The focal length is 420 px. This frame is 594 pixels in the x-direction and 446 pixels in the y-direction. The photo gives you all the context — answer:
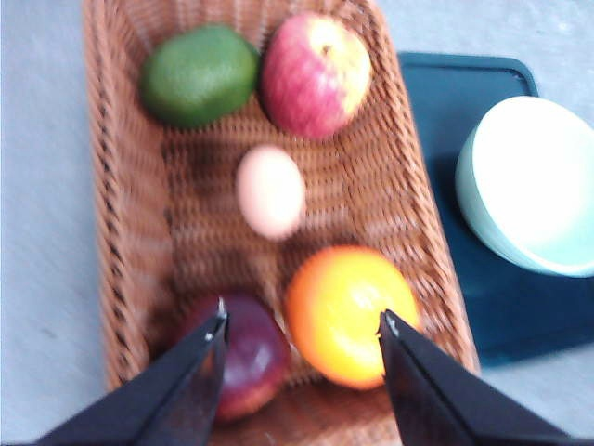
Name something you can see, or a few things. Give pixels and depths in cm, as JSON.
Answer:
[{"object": "green fruit", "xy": [197, 75], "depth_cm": 24.9}, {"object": "dark red fruit", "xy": [246, 353], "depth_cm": 20.7}, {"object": "brown wicker basket", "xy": [122, 186], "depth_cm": 22.1}, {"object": "red-yellow apple", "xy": [316, 75], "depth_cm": 25.6}, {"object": "pale egg", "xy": [270, 192], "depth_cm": 25.8}]

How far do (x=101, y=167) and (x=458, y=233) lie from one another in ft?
0.88

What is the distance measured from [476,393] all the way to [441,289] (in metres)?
0.18

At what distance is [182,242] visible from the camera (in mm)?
272

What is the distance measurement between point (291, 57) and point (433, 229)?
0.456 ft

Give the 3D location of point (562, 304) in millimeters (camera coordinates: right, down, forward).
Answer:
(215, 70, 360)

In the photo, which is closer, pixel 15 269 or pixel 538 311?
pixel 15 269

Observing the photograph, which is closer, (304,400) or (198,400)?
(198,400)

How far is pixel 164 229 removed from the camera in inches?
10.37

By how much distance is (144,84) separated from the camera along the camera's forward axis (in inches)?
9.98

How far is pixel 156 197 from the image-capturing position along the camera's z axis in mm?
262

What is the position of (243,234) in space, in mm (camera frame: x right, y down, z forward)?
(-44, 8, 285)

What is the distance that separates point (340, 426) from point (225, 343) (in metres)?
0.13

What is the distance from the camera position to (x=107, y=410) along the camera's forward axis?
78 millimetres

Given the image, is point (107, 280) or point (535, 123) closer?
point (107, 280)

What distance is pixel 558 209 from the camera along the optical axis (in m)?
0.36

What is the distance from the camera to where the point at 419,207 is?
272 mm

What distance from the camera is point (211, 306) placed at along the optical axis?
21.6 centimetres
